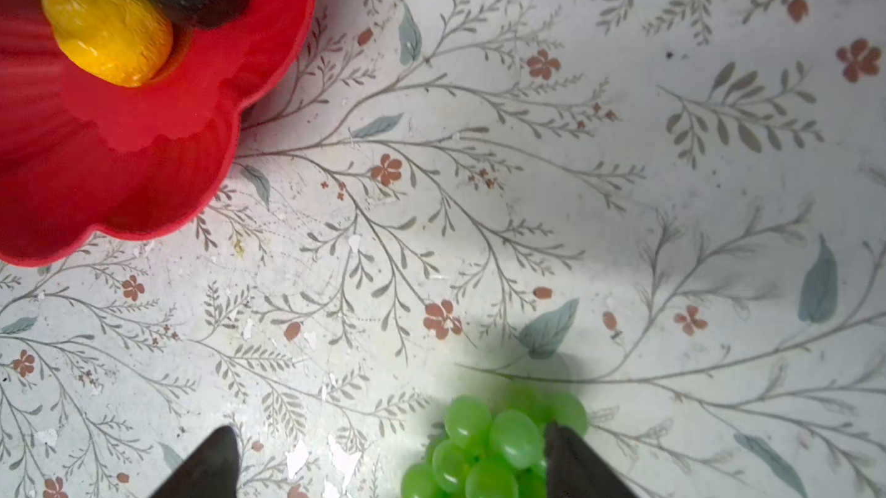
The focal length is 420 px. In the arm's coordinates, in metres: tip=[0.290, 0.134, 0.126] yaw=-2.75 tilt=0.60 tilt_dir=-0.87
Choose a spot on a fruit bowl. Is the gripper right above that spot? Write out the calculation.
Fruit bowl: pixel (61, 155)
Going straight down, the gripper lands at: (438, 345)
Offset right in the image ≈ -0.215 m
Offset up in the image ≈ 0.096 m
Image right, in the arm's axes = (cos(yaw), sin(yaw)) = (cos(-2.75), sin(-2.75)) = (-0.924, -0.382)
Image up, in the arm's axes = (-sin(yaw), cos(yaw)) = (0.382, -0.924)
Move = offset right · image right + offset up · image up = -0.215 · (-0.924, -0.382) + 0.096 · (0.382, -0.924) = (0.235, -0.007) m
New position = tip + move = (0.290, 0.134) + (0.235, -0.007) = (0.525, 0.127) m
Length of the move = √(0.235² + (-0.007)²) = 0.235 m
Lined up (within 0.02 m)? 0.235 ≥ 0.02, so no
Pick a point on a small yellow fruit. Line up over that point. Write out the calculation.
Small yellow fruit: pixel (111, 30)
Going straight down, the gripper lands at: (438, 345)
Offset right in the image ≈ -0.153 m
Offset up in the image ≈ 0.143 m
Image right, in the arm's axes = (cos(yaw), sin(yaw)) = (cos(-2.75), sin(-2.75)) = (-0.924, -0.382)
Image up, in the arm's axes = (-sin(yaw), cos(yaw)) = (0.382, -0.924)
Move = offset right · image right + offset up · image up = -0.153 · (-0.924, -0.382) + 0.143 · (0.382, -0.924) = (0.196, -0.074) m
New position = tip + move = (0.290, 0.134) + (0.196, -0.074) = (0.486, 0.060) m
Length of the move = √(0.196² + (-0.074)²) = 0.210 m
Lined up before the move (within 0.02 m)? 0.210 ≥ 0.02, so no
